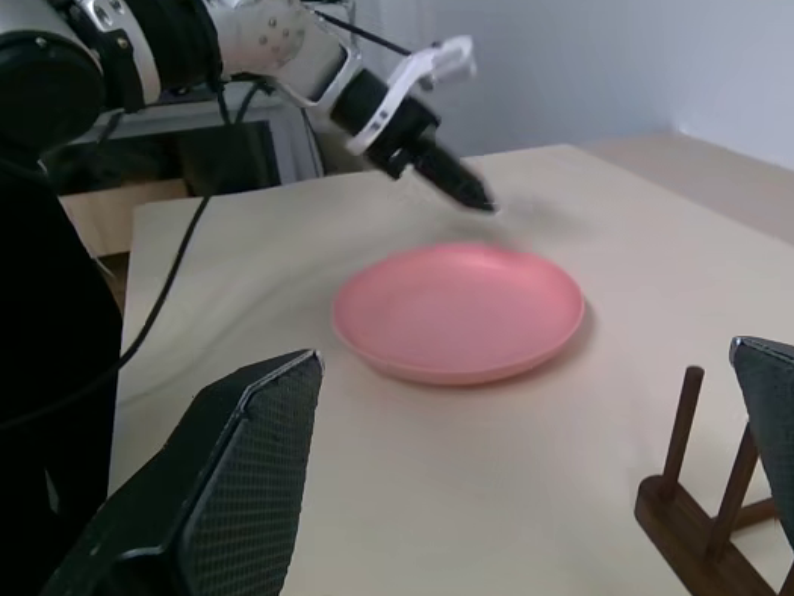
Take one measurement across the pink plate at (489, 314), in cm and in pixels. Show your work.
Actual size ≈ 17.6 cm
Edges: (333, 314), (583, 314)
Apparent size = 583 − 333 = 250 px
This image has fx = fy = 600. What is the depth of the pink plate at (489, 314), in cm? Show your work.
Distance = focal length × actual size / apparent size = 600 × 17.6 / 250 = 42.2 cm
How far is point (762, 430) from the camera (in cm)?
9.3
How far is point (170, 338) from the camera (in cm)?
43.4
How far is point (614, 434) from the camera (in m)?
0.341
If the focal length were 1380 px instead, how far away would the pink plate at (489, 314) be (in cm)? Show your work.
Distance = focal length × actual size / apparent size = 1380 × 17.6 / 250 = 97.2 cm
